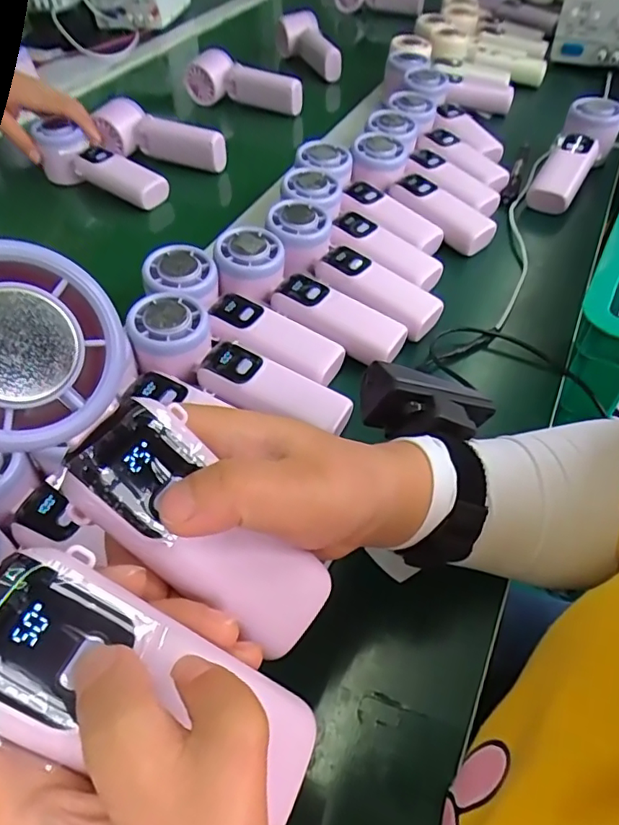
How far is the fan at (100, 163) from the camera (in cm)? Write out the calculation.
Endpoints: (30, 125), (162, 203)
Real size ~ 16.8 cm
Apparent size = sqrt((162 - 30)**2 + (203 - 125)**2) = 153 px
Focal length ~ 540 px
Depth = focal length * real size / apparent size = 540 * 16.8 / 153 = 59.3 cm
